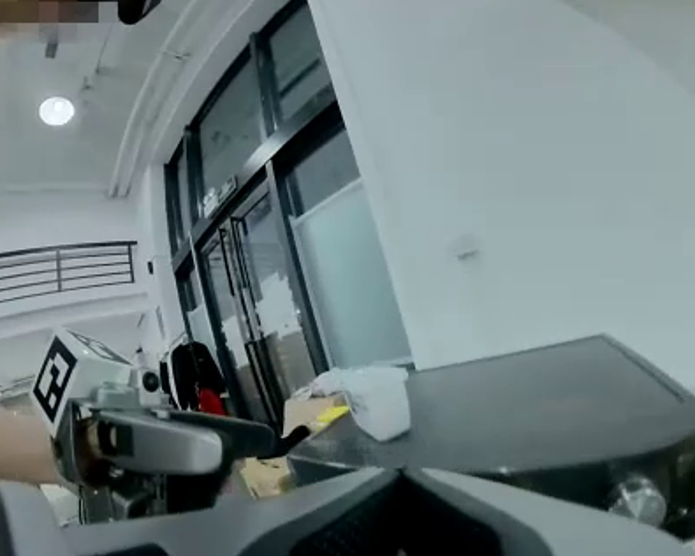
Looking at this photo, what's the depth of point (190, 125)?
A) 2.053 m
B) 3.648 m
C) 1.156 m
B)
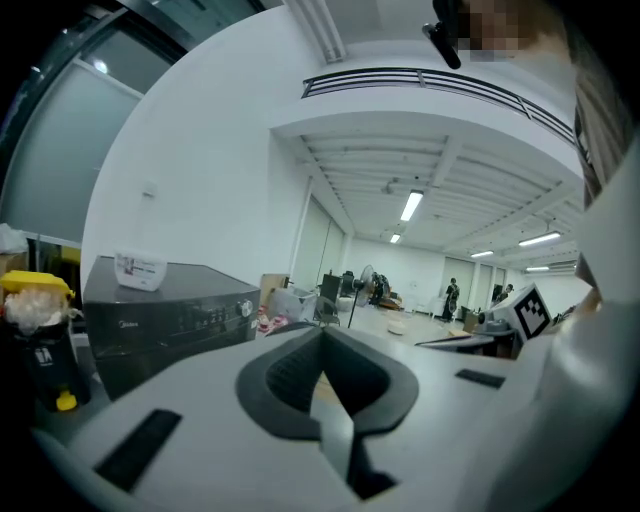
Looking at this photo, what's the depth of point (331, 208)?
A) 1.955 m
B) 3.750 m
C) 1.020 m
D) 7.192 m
B)
